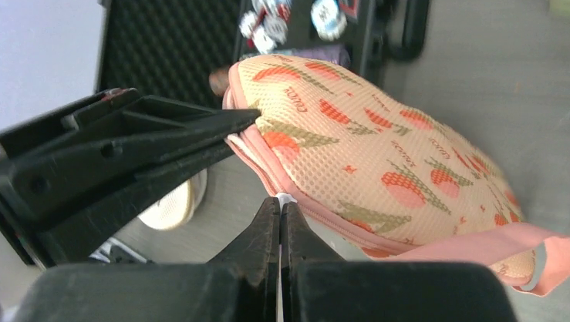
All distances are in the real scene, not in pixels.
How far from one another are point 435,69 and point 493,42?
0.208 ft

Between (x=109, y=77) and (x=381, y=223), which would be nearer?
(x=381, y=223)

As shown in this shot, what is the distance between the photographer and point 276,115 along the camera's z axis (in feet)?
0.61

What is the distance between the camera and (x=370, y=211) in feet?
0.58

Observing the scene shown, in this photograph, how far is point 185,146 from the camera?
0.577 feet

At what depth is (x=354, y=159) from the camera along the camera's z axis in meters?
0.19

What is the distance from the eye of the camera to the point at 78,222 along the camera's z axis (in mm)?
153

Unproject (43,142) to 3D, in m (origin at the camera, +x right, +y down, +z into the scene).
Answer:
(-0.125, -0.010, 0.173)

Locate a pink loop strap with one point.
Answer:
(505, 247)

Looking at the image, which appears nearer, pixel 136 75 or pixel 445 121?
pixel 445 121

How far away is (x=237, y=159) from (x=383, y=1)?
32.3cm

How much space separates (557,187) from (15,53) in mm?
958

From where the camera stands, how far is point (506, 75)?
0.35 m

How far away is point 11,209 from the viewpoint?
0.14 metres

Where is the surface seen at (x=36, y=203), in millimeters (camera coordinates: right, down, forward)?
(-105, 18, 140)

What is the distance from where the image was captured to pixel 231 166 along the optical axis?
57.7 cm

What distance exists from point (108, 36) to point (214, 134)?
438 mm
